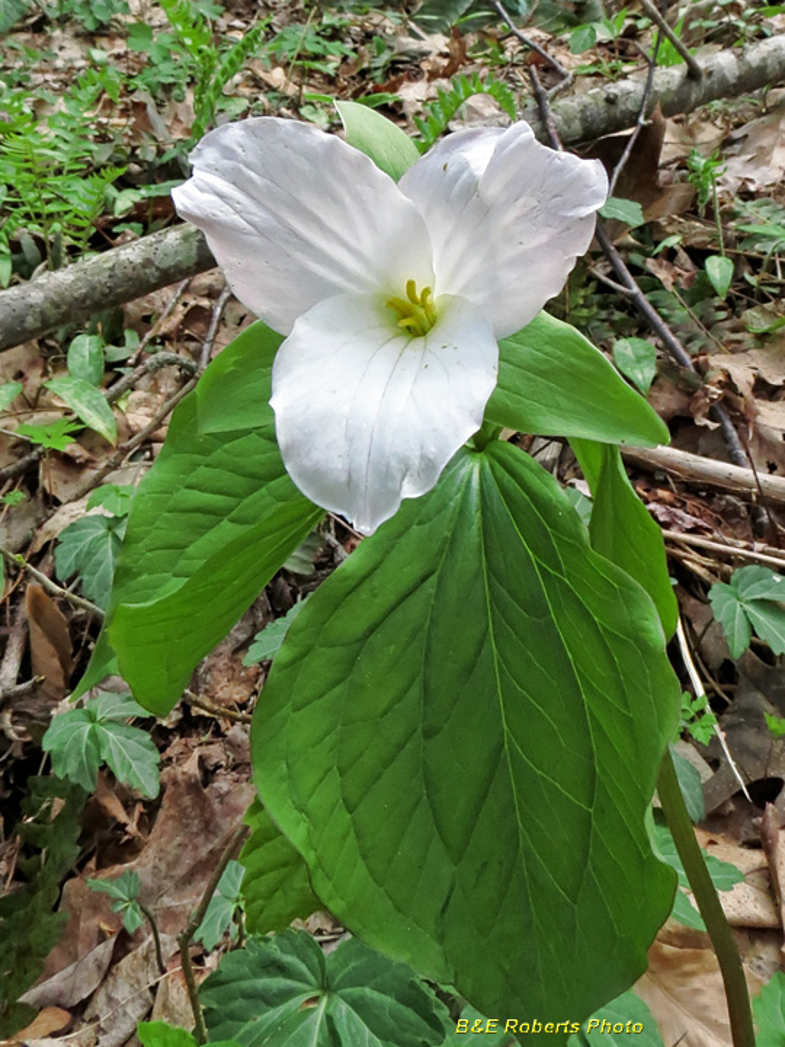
Does the green stem near (707,903) lie farther from the camera than the white petal near (301,218)? True or false?
true
Does the large green leaf near (478,743) lie farther from the camera than the spot at (429,428)? True or false?
true
Camera distance of the green sepal near (567,390)?
about 0.211 metres
Give the 3D distance separating the spot at (429,428) and the white petal near (301,218).
about 0.057 metres
